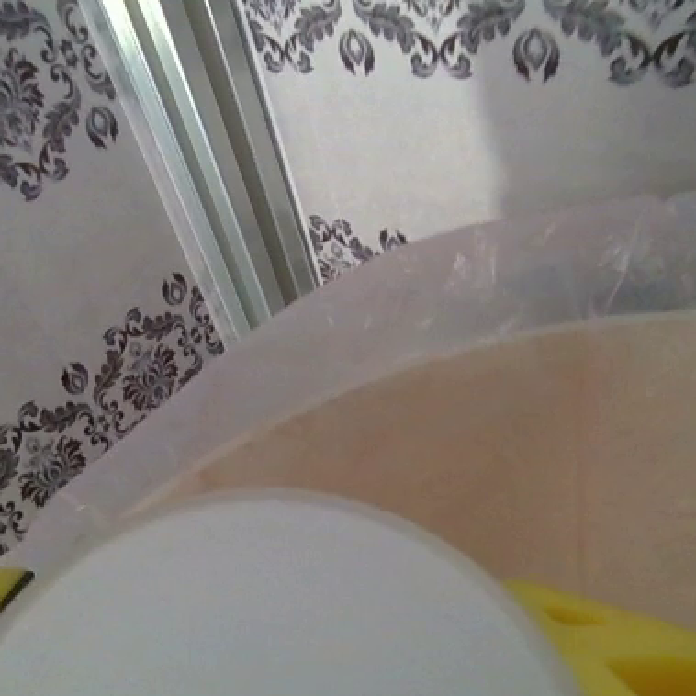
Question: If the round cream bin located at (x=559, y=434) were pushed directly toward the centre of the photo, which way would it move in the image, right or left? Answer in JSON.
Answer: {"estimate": "left"}

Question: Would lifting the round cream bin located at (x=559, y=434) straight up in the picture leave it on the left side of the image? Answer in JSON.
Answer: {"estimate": "no"}

